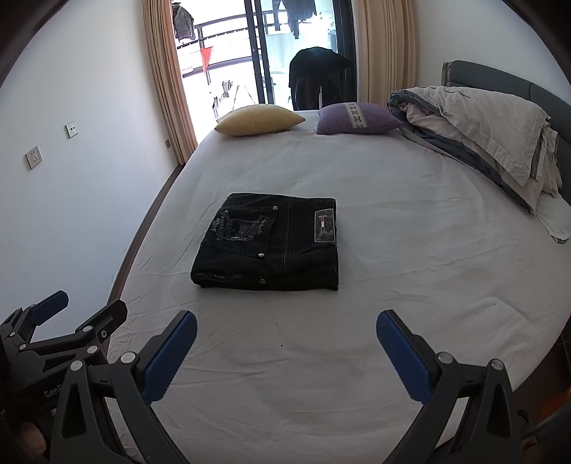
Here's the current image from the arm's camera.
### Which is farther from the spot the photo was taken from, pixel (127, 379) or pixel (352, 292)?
Pixel (352, 292).

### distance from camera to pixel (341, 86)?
184.7 cm.

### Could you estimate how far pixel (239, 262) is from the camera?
33.5 cm.

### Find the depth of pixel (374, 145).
79.8 cm.

